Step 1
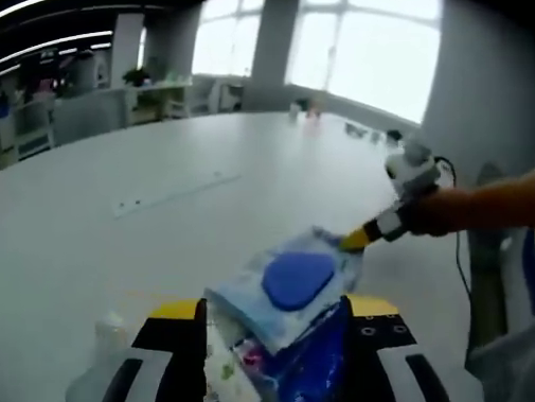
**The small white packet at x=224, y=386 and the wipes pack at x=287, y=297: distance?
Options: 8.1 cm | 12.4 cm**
12.4 cm

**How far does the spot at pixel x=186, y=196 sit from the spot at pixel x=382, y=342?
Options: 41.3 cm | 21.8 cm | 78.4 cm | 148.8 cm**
41.3 cm

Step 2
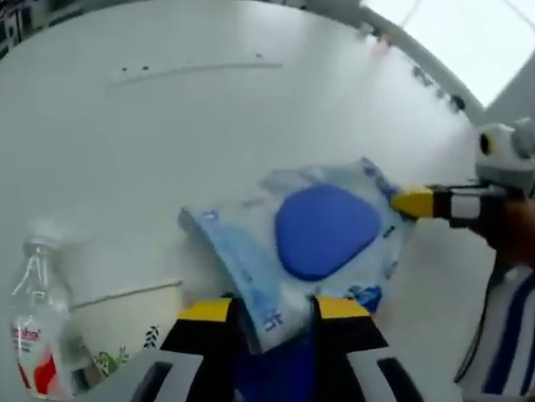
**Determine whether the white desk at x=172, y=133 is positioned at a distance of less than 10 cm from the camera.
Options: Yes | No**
No

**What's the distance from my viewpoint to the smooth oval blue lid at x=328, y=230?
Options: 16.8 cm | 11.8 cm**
16.8 cm

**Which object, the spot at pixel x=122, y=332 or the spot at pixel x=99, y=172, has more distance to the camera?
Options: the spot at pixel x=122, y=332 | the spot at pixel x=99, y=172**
the spot at pixel x=99, y=172

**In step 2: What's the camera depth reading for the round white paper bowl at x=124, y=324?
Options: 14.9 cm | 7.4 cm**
7.4 cm

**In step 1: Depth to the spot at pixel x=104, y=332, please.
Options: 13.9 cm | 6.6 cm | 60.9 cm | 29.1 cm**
13.9 cm

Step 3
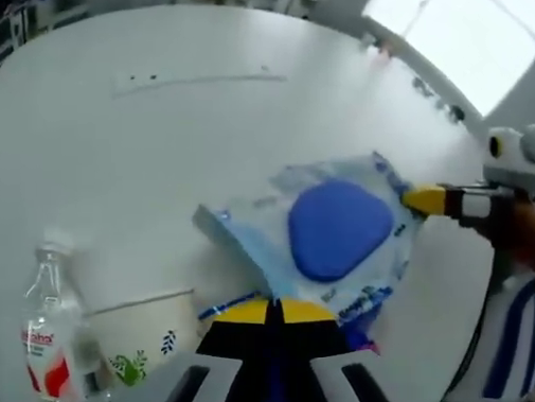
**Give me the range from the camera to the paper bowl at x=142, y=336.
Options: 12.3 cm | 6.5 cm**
12.3 cm

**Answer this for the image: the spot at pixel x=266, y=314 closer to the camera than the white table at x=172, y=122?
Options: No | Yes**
Yes

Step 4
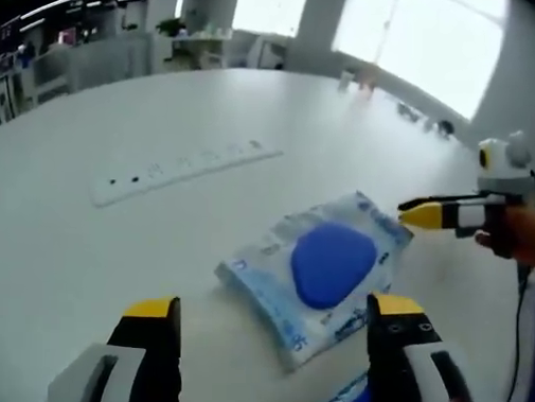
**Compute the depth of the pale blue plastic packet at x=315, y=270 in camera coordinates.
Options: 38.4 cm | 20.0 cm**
20.0 cm

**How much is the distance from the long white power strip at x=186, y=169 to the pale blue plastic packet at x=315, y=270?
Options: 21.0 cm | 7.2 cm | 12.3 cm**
21.0 cm

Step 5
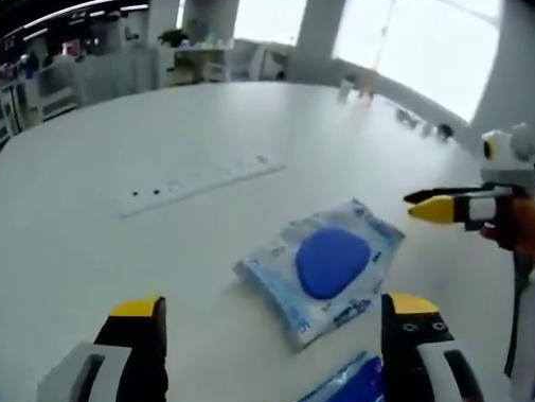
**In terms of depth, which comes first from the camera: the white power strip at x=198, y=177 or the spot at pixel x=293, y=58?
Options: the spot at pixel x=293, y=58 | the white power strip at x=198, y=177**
the white power strip at x=198, y=177

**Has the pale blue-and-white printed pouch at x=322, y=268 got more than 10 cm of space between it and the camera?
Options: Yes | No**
Yes

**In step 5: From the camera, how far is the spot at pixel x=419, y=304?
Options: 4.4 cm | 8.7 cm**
8.7 cm

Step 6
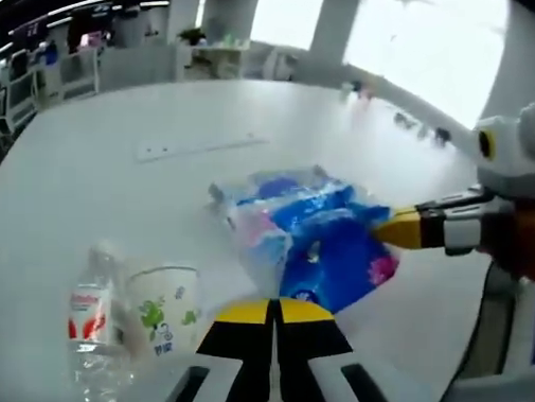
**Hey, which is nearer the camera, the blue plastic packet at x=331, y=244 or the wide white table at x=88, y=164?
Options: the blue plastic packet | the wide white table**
the blue plastic packet

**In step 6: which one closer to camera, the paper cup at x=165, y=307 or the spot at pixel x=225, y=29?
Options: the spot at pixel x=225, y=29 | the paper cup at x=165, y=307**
the paper cup at x=165, y=307

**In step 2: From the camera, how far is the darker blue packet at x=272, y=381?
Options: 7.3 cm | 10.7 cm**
10.7 cm

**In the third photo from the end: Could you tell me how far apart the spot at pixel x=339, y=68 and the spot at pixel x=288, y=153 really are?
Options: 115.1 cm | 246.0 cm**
246.0 cm

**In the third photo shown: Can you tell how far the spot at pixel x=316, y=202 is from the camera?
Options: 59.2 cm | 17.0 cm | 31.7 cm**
17.0 cm

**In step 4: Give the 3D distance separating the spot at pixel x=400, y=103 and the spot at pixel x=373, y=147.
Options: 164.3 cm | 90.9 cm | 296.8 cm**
90.9 cm

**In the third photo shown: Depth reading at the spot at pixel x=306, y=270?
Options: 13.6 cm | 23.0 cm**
13.6 cm

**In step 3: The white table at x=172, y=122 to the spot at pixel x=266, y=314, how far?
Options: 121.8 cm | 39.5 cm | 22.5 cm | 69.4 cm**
22.5 cm

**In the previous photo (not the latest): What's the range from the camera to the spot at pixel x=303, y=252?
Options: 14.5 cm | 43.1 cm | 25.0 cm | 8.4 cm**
25.0 cm

